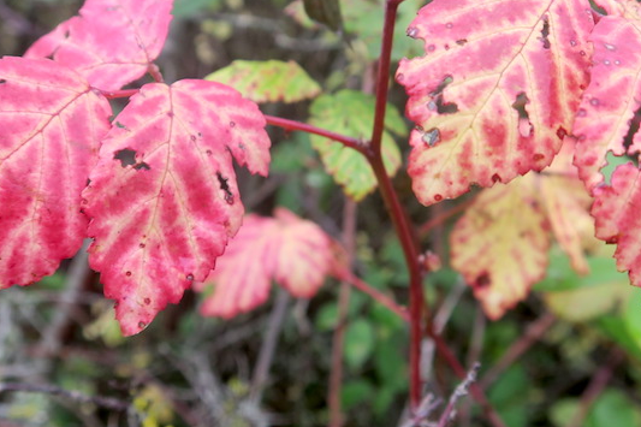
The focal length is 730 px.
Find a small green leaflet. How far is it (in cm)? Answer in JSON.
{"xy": [268, 81], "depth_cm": 17.9}
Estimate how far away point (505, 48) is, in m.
0.123
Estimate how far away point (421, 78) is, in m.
0.120
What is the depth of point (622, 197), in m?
0.115
